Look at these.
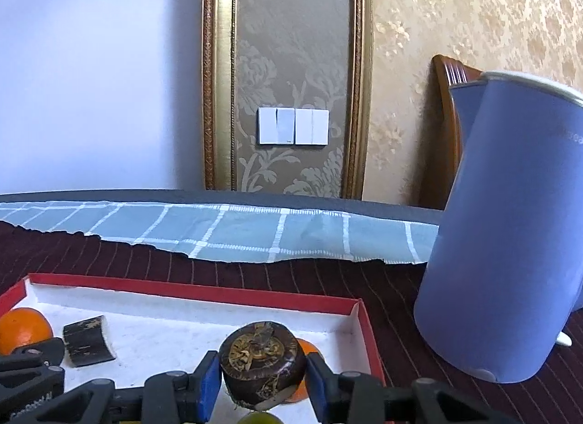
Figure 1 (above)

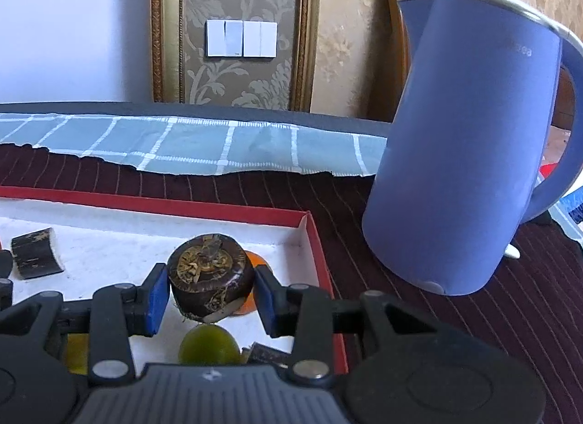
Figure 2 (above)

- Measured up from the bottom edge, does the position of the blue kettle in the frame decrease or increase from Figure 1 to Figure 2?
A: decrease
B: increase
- B: increase
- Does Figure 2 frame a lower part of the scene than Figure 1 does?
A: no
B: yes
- B: yes
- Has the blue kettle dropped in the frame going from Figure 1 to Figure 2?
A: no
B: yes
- A: no
